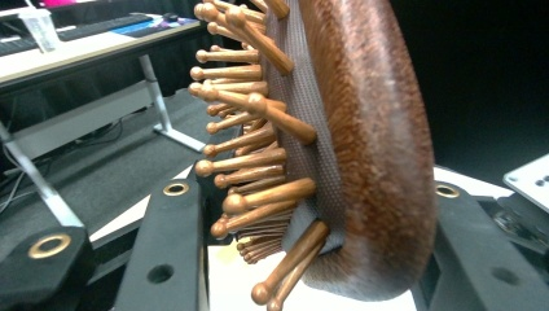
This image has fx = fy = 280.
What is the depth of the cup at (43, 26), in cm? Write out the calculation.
True span ≈ 7.2 cm
Edge pixels: (32, 34), (50, 22)
Span in the image = √((50 - 32)² + (34 - 22)²) = 22 px
Distance = focal length · true span / span in the image = 280 · 7.2 / 22 = 91.6 cm
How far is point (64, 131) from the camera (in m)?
1.440
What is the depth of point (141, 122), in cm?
211.0
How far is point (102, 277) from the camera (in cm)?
6.3
